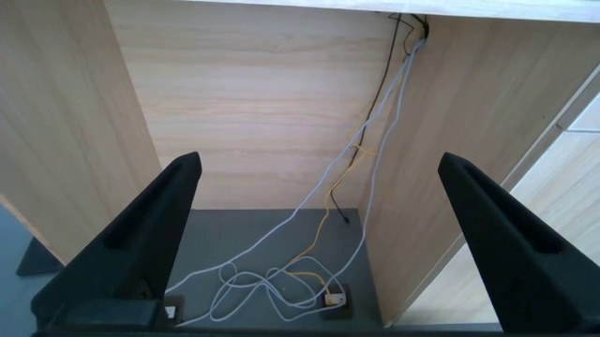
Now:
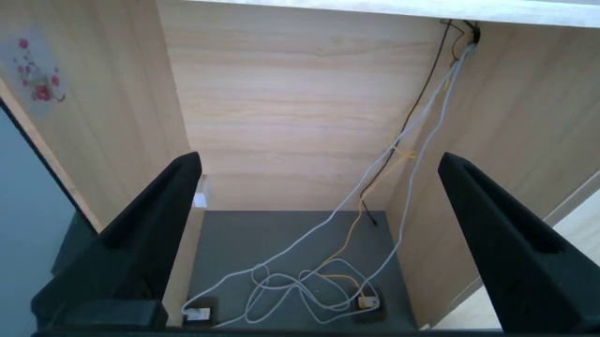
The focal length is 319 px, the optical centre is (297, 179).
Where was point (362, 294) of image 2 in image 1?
[327, 291]
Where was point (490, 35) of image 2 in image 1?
[438, 29]
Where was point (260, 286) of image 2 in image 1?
[226, 285]
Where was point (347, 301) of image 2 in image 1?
[313, 299]
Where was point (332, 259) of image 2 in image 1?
[301, 257]
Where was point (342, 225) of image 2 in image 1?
[311, 222]
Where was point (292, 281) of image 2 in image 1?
[260, 279]
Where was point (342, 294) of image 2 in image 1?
[309, 291]
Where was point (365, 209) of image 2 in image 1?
[335, 206]
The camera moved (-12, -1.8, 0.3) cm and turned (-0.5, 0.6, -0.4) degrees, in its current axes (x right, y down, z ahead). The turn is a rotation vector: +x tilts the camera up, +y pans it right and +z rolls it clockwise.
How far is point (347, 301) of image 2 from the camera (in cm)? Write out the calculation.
Same point in image 1: (313, 299)
Lens distortion: small
With the camera's turn undone = (313, 299) rotated by (0.5, -0.6, 0.4) degrees = (309, 296)
Disparity in x = 309 - 347 = -38 px
Pixels from centre = 309 - 297 = 12 px
Depth = (focal length * move right - pixels from centre * move ahead) / disparity = (319 * (-12) - 12 * 0.3) / (-38) = (-3828 - 3.6) / (-38) = -3831.6 / (-38) = 100.8 cm
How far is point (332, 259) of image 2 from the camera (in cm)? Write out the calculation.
Same point in image 1: (301, 257)
Lens distortion: small
With the camera's turn undone = (301, 257) rotated by (0.5, -0.6, 0.4) degrees = (297, 254)
Disparity in x = 297 - 332 = -35 px
Pixels from centre = 297 - 297 = 0 px
Depth = (focal length * move right - pixels from centre * move ahead) / disparity = (319 * (-12) - 0 * 0.3) / (-35) = (-3828 - 0) / (-35) = -3828 / (-35) = 109.4 cm
